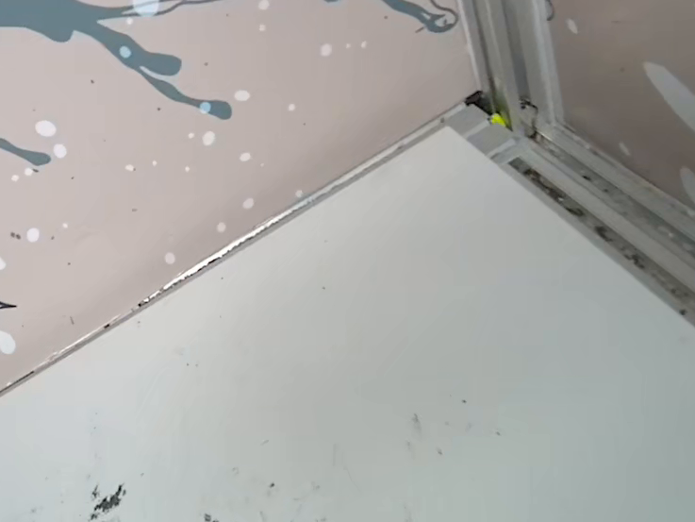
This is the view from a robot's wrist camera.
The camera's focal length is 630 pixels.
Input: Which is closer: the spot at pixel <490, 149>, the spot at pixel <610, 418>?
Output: the spot at pixel <610, 418>
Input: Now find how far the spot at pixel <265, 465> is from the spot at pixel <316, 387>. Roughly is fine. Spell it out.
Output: fifty-seven millimetres
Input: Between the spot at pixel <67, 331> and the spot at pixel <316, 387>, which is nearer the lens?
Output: the spot at pixel <316, 387>
